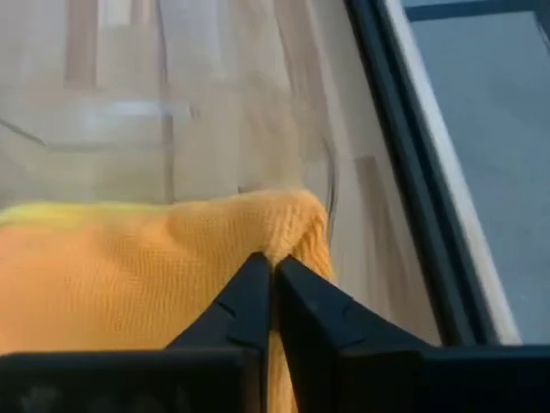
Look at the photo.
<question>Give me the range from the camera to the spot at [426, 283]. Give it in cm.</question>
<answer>21.5 cm</answer>
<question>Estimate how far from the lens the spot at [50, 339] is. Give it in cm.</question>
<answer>13.0 cm</answer>
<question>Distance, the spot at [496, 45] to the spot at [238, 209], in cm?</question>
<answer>166.8 cm</answer>
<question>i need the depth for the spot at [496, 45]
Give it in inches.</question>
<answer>56.7 in</answer>
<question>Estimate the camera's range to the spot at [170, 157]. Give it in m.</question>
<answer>0.231 m</answer>
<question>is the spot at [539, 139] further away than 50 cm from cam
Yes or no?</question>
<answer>yes</answer>
